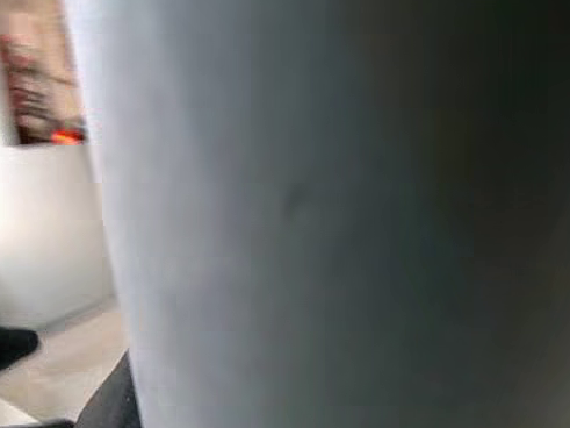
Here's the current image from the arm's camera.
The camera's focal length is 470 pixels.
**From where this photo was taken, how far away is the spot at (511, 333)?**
The depth of the spot at (511, 333) is 1.9 inches.

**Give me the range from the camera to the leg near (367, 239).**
From where the picture was taken, the leg near (367, 239) is about 1.7 inches away.

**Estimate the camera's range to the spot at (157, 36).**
Judging by eye, the spot at (157, 36) is 1.7 inches from the camera.

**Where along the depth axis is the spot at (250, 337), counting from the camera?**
The spot at (250, 337) is at a depth of 1.9 inches.

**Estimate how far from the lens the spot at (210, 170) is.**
Measured from the camera, the spot at (210, 170) is 1.7 inches away.

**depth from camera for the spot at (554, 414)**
The image puts the spot at (554, 414) at a depth of 2.2 inches.

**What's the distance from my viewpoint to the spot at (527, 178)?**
The spot at (527, 178) lies at roughly 1.7 inches from the camera.

